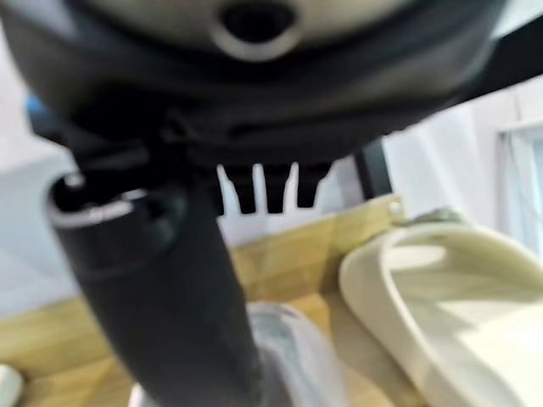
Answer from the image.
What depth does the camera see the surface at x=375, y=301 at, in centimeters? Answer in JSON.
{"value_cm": 16.0}

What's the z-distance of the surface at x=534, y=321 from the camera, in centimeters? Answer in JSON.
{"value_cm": 13.2}

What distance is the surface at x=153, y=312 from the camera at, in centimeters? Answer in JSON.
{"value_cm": 6.1}

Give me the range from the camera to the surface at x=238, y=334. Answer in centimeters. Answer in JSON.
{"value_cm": 8.5}

